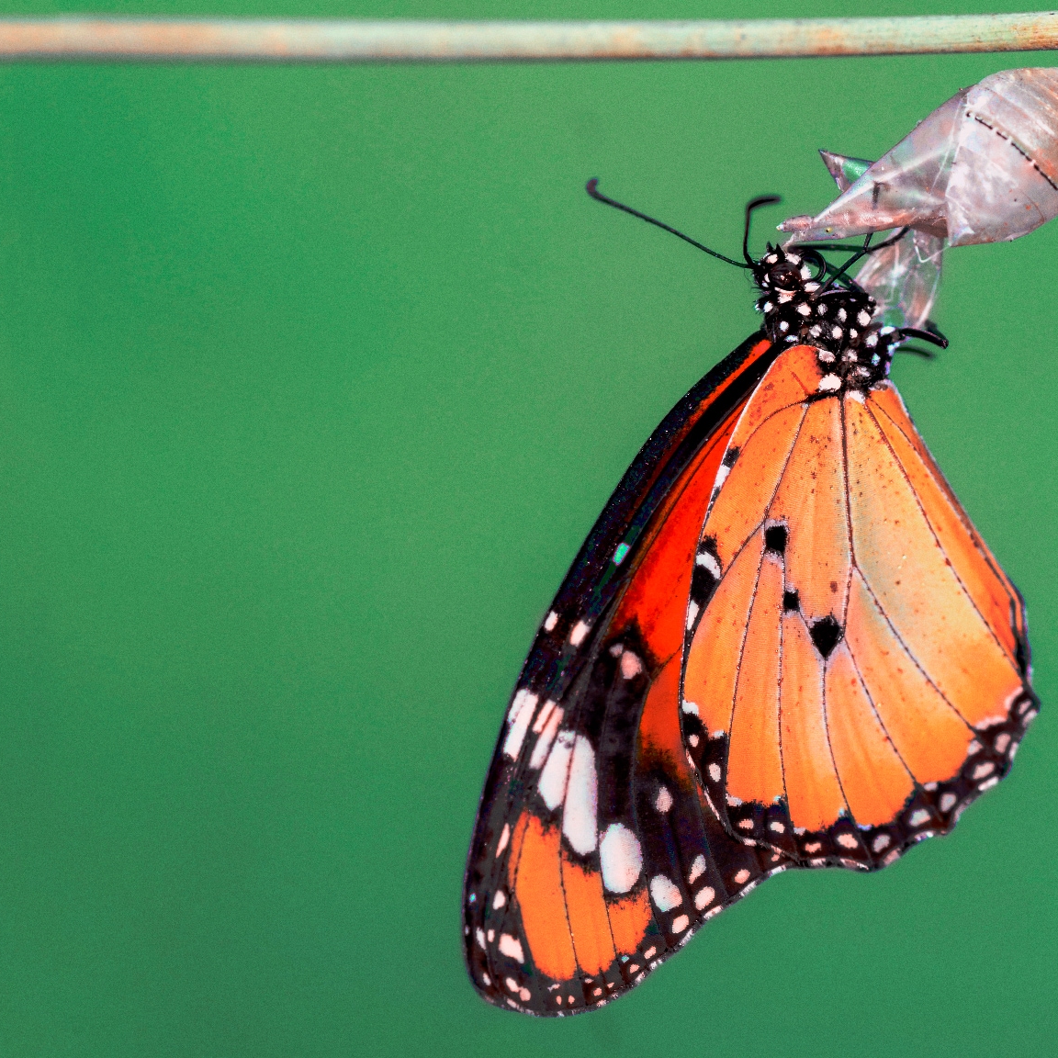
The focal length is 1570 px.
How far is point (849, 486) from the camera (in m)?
0.098
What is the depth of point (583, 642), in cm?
10.1
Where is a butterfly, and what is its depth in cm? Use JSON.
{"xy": [746, 661], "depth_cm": 10.1}
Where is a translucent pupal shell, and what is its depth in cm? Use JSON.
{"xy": [975, 164], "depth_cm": 7.5}
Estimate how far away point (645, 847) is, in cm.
10.3
